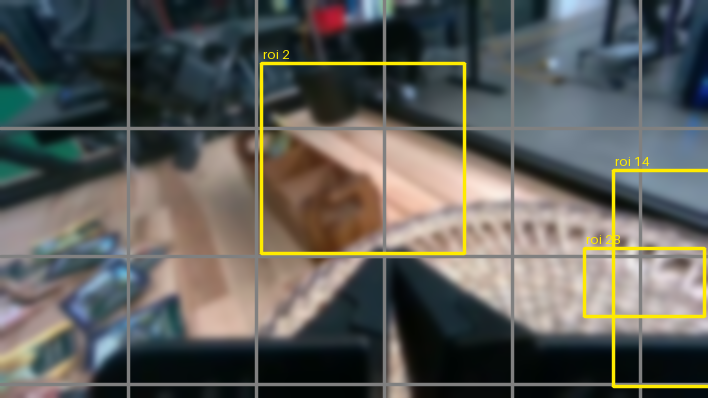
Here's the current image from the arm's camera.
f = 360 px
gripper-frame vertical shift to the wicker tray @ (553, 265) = 9cm down
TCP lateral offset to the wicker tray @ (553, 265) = 13cm right
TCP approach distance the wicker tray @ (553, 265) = 14cm
